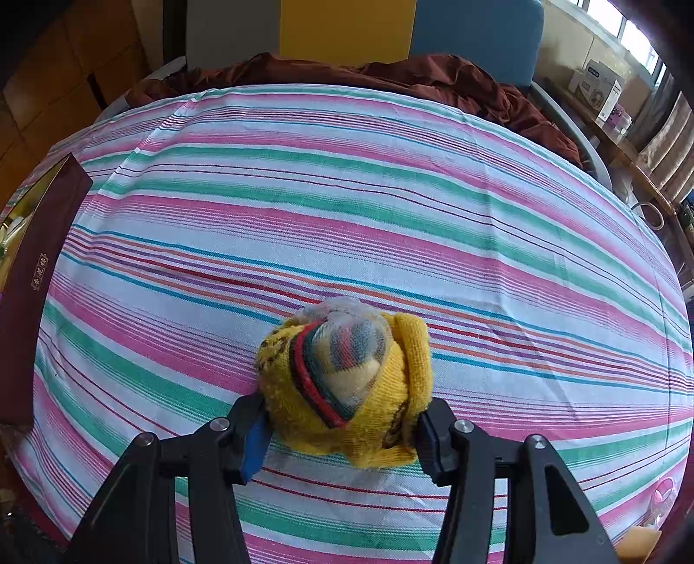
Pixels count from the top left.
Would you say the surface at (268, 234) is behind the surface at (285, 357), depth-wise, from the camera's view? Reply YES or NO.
YES
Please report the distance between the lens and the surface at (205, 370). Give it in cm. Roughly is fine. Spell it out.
Twelve centimetres
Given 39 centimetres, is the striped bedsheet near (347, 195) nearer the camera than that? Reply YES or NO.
YES
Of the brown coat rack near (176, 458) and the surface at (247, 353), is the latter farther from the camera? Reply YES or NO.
No brown coat rack in view
